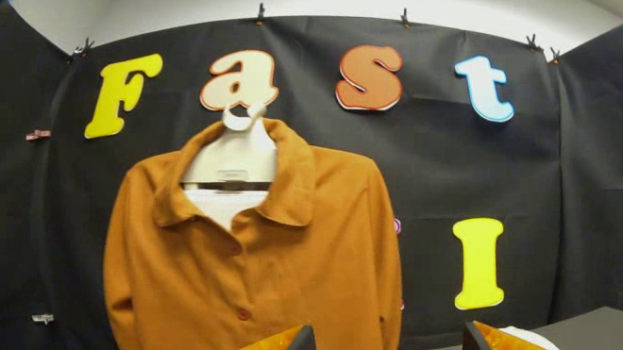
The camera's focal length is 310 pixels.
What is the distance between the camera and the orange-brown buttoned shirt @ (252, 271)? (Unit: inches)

That's 14.1 in.

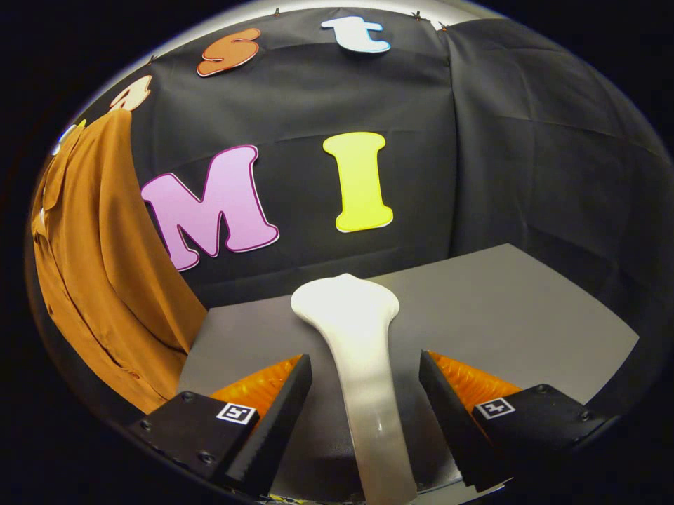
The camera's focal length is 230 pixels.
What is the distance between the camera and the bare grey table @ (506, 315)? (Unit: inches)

That's 6.7 in.

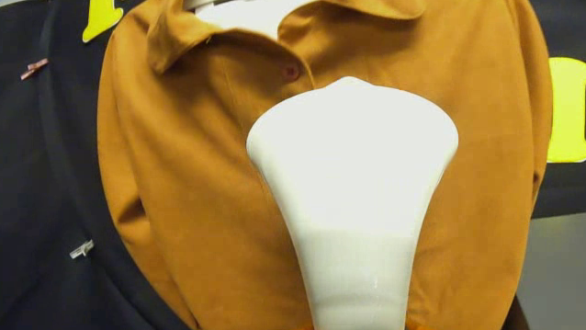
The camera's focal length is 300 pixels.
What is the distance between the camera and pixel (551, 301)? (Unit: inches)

That's 7.4 in.

